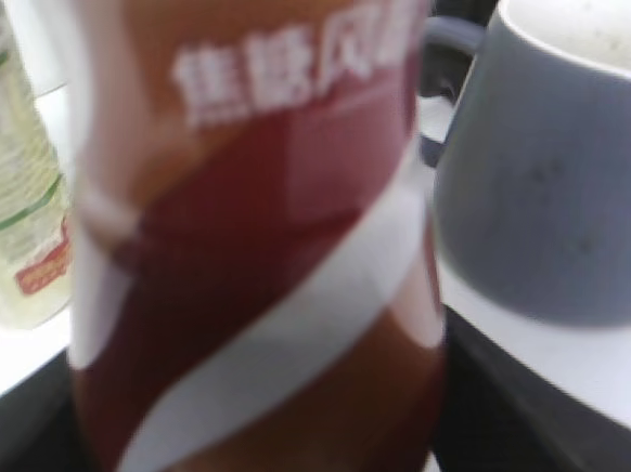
**Would moving the gripper 3 inches in its pointing direction leave it still before the dark grey mug? Return JSON.**
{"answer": false}

**Which way is the dark grey mug from the fingertips, left or right, and how far, in inches? Return JSON. Positive means right.**
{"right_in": 2.6}

**Give the vertical distance between the gripper's pointing direction and the dark grey mug in the hand-mounted camera view. Measure in inches. Return JSON. Count down as positive.**
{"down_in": -1.1}

